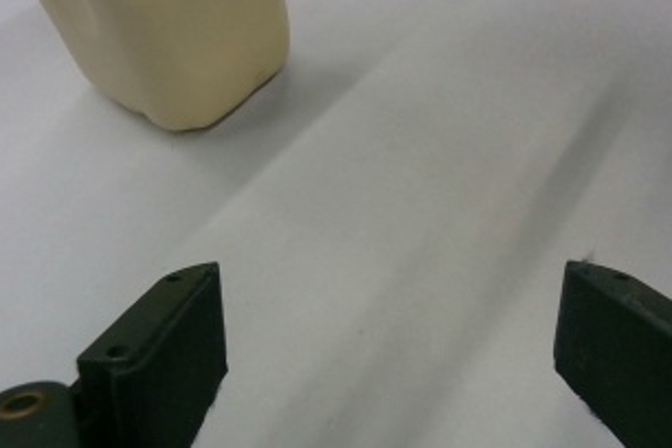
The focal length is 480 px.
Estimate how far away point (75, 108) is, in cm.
23.5
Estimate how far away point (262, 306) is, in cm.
18.4
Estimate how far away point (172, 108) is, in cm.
20.6
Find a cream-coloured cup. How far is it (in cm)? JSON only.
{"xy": [176, 53], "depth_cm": 18.1}
